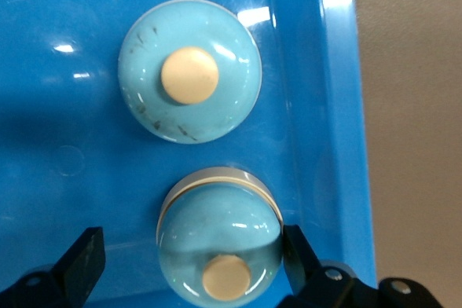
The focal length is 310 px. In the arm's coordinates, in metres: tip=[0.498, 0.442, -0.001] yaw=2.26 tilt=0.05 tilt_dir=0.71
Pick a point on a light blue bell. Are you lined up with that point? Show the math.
Light blue bell: at (219, 249)
Where the gripper would land: (193, 231)
Gap right in the image ~ 0.013 m
Gap up in the image ~ 0.013 m (as if seen from straight overhead; perspective puts the point's pixel below the landing spot)
Image right, in the arm's axes = (cos(yaw), sin(yaw)) = (cos(2.26), sin(2.26)) = (-0.636, 0.772)
Image up, in the arm's axes = (-sin(yaw), cos(yaw)) = (-0.772, -0.636)
Move = gap right * image right + gap up * image up = 0.013 * (-0.636, 0.772) + 0.013 * (-0.772, -0.636) = (-0.018, 0.002) m
New position = tip + move = (0.498, 0.442) + (-0.018, 0.002) = (0.480, 0.444) m
Distance to move = sqrt((-0.018)**2 + 0.002**2) = 0.018 m
Lined up (within 0.02 m)? 0.018 < 0.02, so yes
